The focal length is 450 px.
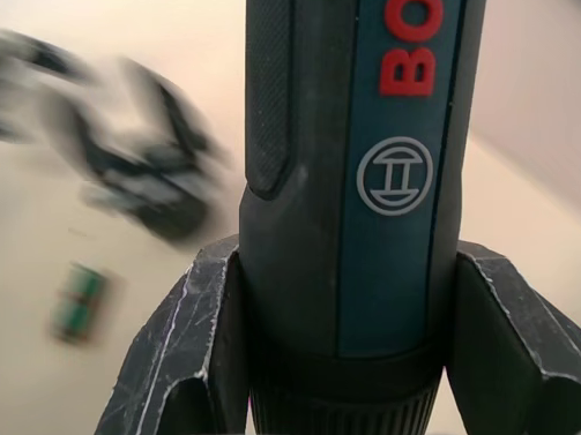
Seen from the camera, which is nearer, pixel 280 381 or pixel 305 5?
pixel 305 5

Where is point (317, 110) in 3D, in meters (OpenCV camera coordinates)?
(0.004, -0.014, 0.060)

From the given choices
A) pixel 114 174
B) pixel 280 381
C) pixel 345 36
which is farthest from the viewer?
pixel 114 174

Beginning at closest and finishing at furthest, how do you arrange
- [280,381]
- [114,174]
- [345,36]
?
[345,36]
[280,381]
[114,174]

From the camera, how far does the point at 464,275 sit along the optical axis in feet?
0.245

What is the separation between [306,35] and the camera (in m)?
0.058

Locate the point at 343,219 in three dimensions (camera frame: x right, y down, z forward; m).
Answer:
(0.008, 0.000, 0.064)

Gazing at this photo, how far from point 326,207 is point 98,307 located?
0.275 meters

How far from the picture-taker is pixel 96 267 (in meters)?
0.317

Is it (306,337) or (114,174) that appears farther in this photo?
(114,174)

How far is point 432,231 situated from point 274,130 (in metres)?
0.027

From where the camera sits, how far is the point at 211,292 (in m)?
0.070

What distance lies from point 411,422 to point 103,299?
264 mm

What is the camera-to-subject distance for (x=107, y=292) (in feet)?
1.000

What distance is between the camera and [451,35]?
58 mm

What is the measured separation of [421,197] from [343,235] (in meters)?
0.012

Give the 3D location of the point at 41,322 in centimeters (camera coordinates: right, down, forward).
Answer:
(-15.9, 6.7, 30.1)

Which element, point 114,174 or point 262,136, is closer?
point 262,136

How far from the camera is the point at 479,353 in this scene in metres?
0.069

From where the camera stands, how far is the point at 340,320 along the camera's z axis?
0.069 metres

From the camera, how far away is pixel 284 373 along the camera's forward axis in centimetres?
7.7

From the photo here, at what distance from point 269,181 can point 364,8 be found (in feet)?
0.088
